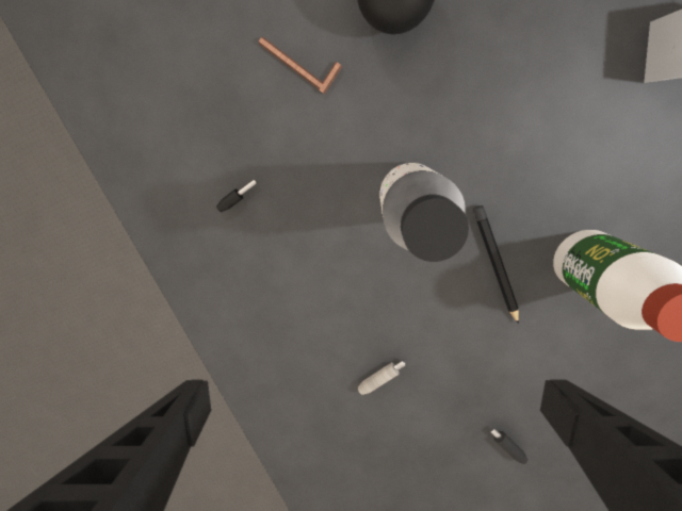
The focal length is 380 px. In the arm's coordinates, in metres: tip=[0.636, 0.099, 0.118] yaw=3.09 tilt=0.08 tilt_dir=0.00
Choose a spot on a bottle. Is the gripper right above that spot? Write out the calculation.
Bottle: at (426, 215)
Spot straight below the gripper: (373, 228)
Error right in the image ≈ 0.023 m
Error up in the image ≈ 0.037 m
Image right, in the arm's axes = (cos(yaw), sin(yaw)) = (cos(3.09), sin(3.09)) = (-0.999, 0.052)
Image up, in the arm's axes = (-sin(yaw), cos(yaw)) = (-0.052, -0.999)
Move = error right × image right + error up × image up = 0.023 × (-0.999, 0.052) + 0.037 × (-0.052, -0.999) = (-0.025, -0.036) m
Goal = tip + move = (0.636, 0.099) + (-0.025, -0.036) = (0.611, 0.063) m
Length of the move = √((-0.025)² + (-0.036)²) = 0.044 m
Lined up (within 0.02 m)? 0.044 ≥ 0.02, so no
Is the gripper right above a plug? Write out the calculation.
Plug: at (233, 197)
Spot straight below the gripper: (373, 228)
Error right in the image ≈ -0.112 m
Error up in the image ≈ 0.026 m
Image right, in the arm's axes = (cos(yaw), sin(yaw)) = (cos(3.09), sin(3.09)) = (-0.999, 0.052)
Image up, in the arm's axes = (-sin(yaw), cos(yaw)) = (-0.052, -0.999)
Move = error right × image right + error up × image up = -0.112 × (-0.999, 0.052) + 0.026 × (-0.052, -0.999) = (0.111, -0.032) m
Goal = tip + move = (0.636, 0.099) + (0.111, -0.032) = (0.747, 0.067) m
Length of the move = √(0.111² + (-0.032)²) = 0.116 m
Lined up (within 0.02 m)? 0.116 ≥ 0.02, so no
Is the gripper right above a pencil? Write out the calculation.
Pencil: at (496, 260)
Spot straight below the gripper: (373, 228)
Error right in the image ≈ 0.098 m
Error up in the image ≈ -0.023 m
Image right, in the arm's axes = (cos(yaw), sin(yaw)) = (cos(3.09), sin(3.09)) = (-0.999, 0.052)
Image up, in the arm's axes = (-sin(yaw), cos(yaw)) = (-0.052, -0.999)
Move = error right × image right + error up × image up = 0.098 × (-0.999, 0.052) + (-0.023) × (-0.052, -0.999) = (-0.097, 0.028) m
Goal = tip + move = (0.636, 0.099) + (-0.097, 0.028) = (0.539, 0.127) m
Length of the move = √((-0.097)² + 0.028²) = 0.101 m
Lined up (within 0.02 m)? 0.101 ≥ 0.02, so no
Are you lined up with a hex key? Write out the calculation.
Hex key: at (299, 68)
Spot straight below the gripper: (373, 228)
Error right in the image ≈ -0.056 m
Error up in the image ≈ 0.119 m
Image right, in the arm's axes = (cos(yaw), sin(yaw)) = (cos(3.09), sin(3.09)) = (-0.999, 0.052)
Image up, in the arm's axes = (-sin(yaw), cos(yaw)) = (-0.052, -0.999)
Move = error right × image right + error up × image up = -0.056 × (-0.999, 0.052) + 0.119 × (-0.052, -0.999) = (0.050, -0.122) m
Goal = tip + move = (0.636, 0.099) + (0.050, -0.122) = (0.686, -0.023) m
Length of the move = √(0.050² + (-0.122)²) = 0.132 m
Lined up (within 0.02 m)? 0.132 ≥ 0.02, so no
